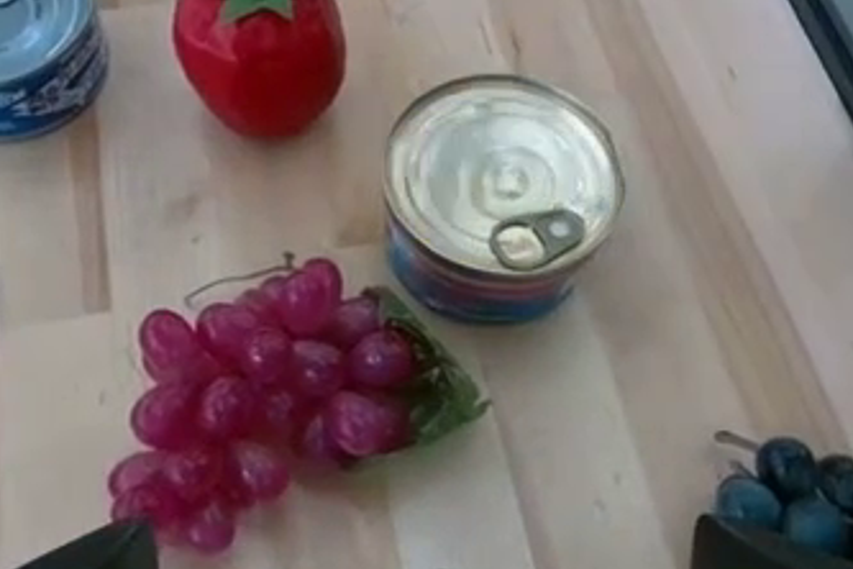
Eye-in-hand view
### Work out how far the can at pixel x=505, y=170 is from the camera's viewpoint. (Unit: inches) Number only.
11.5

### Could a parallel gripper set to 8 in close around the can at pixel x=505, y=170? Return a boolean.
True

